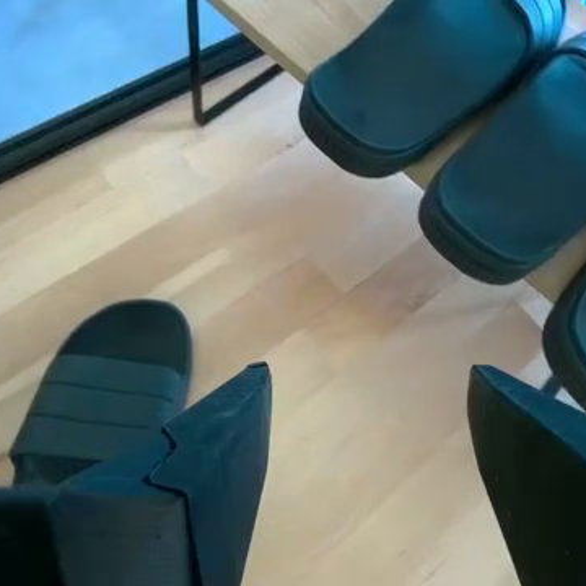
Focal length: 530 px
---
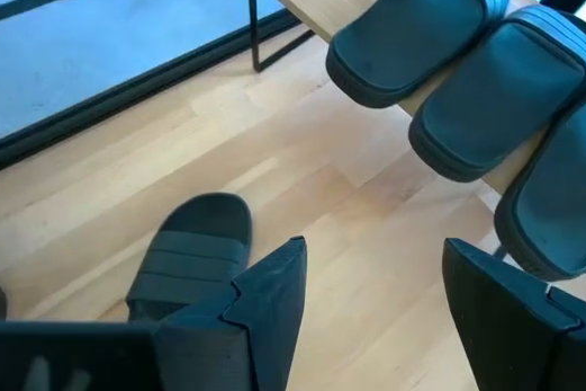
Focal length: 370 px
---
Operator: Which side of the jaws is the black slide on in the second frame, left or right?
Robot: right
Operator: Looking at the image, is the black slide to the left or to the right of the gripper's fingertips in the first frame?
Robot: right
